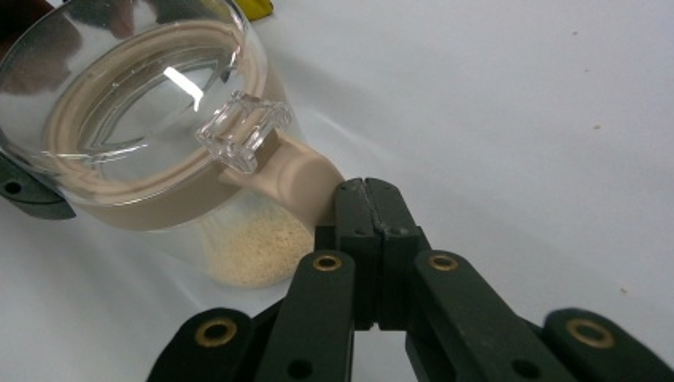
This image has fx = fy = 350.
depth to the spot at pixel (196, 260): 188 millimeters
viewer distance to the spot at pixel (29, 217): 232 millimeters
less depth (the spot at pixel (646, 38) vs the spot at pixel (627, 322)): the spot at pixel (627, 322)
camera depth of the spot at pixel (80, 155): 109 millimeters
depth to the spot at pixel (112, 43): 129 millimeters
